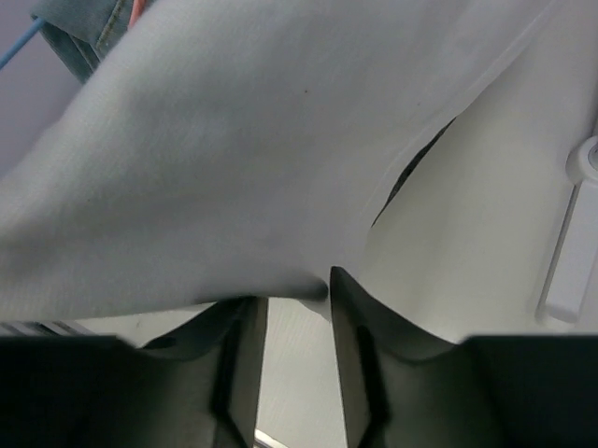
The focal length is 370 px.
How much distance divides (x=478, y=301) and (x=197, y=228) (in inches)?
14.55

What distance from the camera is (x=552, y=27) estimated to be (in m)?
0.447

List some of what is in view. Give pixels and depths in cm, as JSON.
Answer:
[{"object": "white skirt", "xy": [216, 159], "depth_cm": 10.7}]

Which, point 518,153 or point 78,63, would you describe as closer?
point 78,63

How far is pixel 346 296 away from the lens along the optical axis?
0.111m

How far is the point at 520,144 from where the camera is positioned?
42.4 centimetres

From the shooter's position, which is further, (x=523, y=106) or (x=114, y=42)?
(x=523, y=106)

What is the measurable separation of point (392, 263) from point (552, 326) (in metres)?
0.167

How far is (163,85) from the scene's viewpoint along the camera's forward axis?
0.091 metres

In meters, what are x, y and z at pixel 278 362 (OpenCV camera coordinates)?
(-0.029, 0.162, 0.440)

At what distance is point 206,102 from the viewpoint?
9.9 cm

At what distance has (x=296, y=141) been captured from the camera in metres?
0.131

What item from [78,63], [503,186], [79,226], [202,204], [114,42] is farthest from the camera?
[503,186]

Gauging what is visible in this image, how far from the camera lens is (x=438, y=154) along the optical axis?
0.449m

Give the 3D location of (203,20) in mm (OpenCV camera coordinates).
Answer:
(-26, -54, 94)

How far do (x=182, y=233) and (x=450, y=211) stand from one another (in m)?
0.382

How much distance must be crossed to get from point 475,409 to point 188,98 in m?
0.093

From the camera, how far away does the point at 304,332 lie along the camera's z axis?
44.1 centimetres
